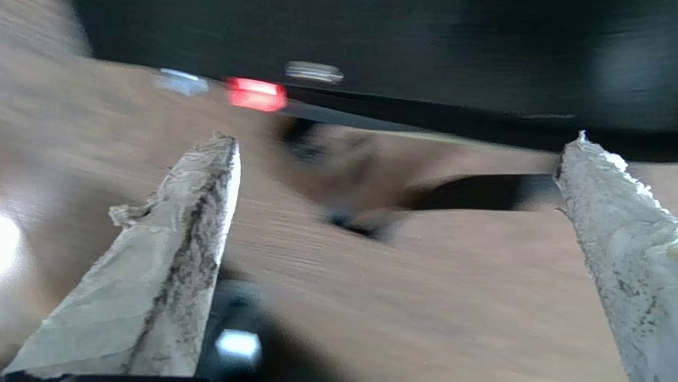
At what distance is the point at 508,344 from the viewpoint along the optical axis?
0.43m

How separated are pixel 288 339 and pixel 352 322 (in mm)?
112

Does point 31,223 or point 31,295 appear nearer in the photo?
point 31,223

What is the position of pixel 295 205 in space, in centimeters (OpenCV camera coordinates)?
(-4.0, 1.3, 43.7)

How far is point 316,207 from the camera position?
42.8cm

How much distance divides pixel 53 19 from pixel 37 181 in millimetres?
256

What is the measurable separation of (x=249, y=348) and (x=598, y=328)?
357mm

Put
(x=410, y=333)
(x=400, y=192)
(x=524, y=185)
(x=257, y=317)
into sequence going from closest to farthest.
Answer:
(x=524, y=185), (x=400, y=192), (x=410, y=333), (x=257, y=317)

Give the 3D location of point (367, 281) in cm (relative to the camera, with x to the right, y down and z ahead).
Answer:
(2.8, 8.8, 45.6)

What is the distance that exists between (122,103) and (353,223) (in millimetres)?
254

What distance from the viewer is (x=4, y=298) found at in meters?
0.90

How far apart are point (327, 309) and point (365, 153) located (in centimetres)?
20.9

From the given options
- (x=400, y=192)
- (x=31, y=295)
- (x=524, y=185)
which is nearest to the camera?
(x=524, y=185)

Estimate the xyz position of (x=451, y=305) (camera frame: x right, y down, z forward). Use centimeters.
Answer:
(10.4, 10.6, 42.8)

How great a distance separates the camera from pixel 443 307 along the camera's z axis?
1.422ft

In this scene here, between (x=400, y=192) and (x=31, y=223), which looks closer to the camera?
(x=400, y=192)

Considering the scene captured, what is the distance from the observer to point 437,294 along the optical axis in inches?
16.84

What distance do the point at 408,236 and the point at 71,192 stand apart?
1.424ft

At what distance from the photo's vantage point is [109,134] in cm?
49.2

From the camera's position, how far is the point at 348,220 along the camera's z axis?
42.0 cm

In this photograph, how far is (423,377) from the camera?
50.5 centimetres

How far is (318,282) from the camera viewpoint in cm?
48.7
